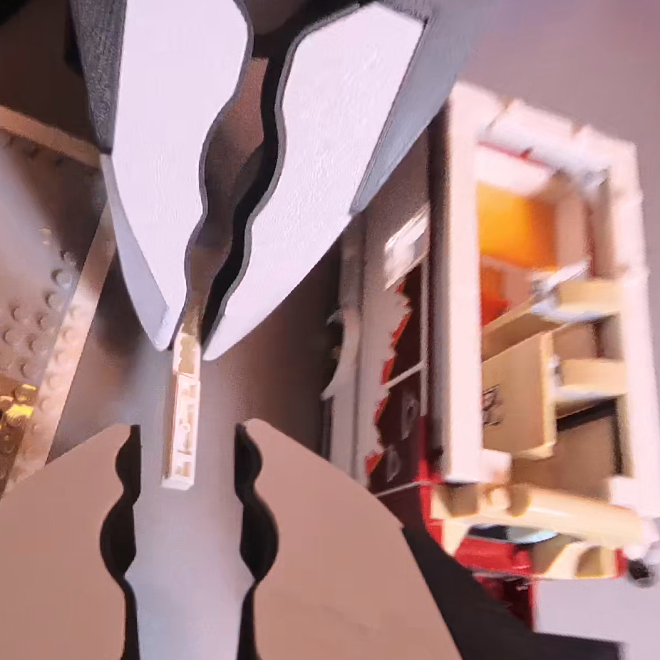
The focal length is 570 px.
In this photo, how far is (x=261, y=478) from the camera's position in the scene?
10.2cm

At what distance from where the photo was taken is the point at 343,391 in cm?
19.6

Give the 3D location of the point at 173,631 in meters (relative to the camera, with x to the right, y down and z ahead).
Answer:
(-0.045, 0.089, 0.152)

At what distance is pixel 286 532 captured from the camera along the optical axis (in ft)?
0.292

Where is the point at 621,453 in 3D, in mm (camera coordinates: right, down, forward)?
(75, 36, 173)

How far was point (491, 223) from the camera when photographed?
0.684 feet

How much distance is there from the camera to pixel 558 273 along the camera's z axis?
216 mm

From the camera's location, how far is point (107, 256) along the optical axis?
19.0 centimetres

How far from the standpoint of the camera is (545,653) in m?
0.074

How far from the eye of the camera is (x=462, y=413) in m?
0.147

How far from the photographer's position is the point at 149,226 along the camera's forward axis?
0.482ft
